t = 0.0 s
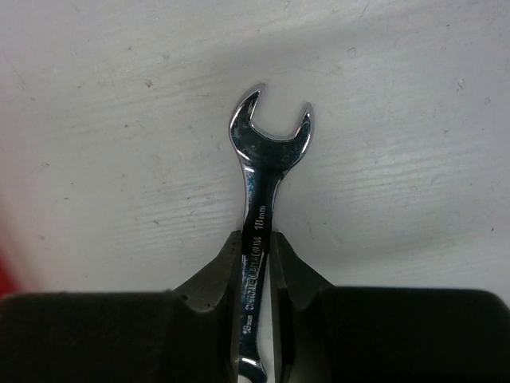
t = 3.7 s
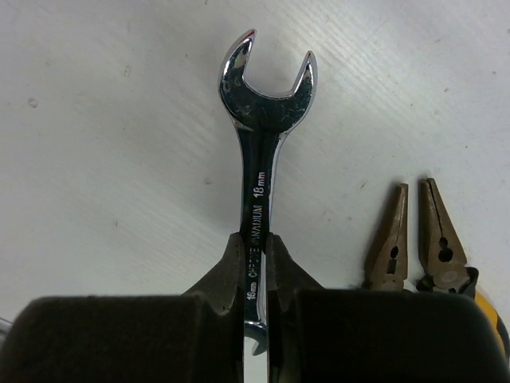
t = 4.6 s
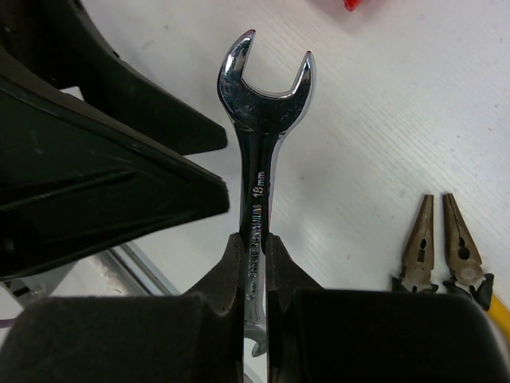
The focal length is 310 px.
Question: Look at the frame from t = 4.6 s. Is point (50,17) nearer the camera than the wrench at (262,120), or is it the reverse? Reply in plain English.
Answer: Of point (50,17) and the wrench at (262,120), the camera is closer to the wrench at (262,120).

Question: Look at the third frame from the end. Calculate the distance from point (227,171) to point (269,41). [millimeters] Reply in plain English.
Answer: Measured point to point, point (227,171) and point (269,41) are 56 mm apart.

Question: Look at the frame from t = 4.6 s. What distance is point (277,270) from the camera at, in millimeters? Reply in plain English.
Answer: The photo places point (277,270) at a depth of 98 mm.

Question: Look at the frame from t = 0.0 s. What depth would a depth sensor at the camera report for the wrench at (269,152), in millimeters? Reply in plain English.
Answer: From the lens, the wrench at (269,152) is about 132 mm away.

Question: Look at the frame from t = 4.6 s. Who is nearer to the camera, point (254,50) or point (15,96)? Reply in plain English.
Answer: In the comparison between point (254,50) and point (15,96), the closer to the camera is point (15,96).

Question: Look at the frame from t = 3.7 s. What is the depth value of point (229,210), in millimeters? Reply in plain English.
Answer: Seen from the camera, point (229,210) lies at a depth of 165 mm.

